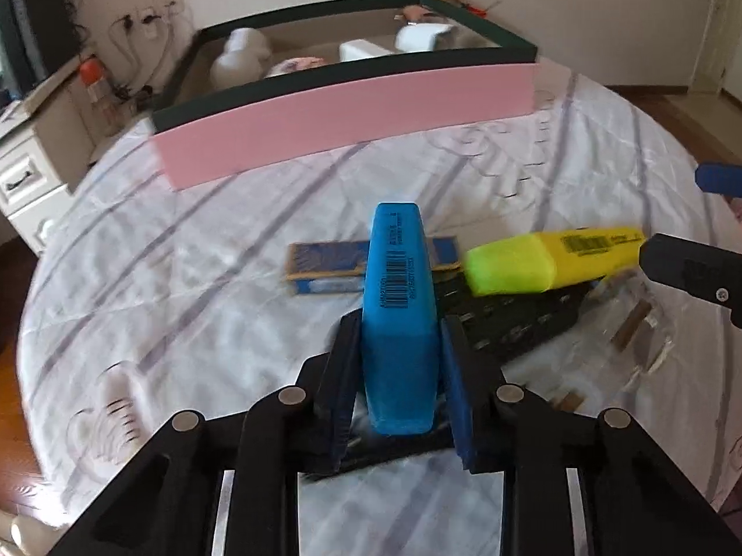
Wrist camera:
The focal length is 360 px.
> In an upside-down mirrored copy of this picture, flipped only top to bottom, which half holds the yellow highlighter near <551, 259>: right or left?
right
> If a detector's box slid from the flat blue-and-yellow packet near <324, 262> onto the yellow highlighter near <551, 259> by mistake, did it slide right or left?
right
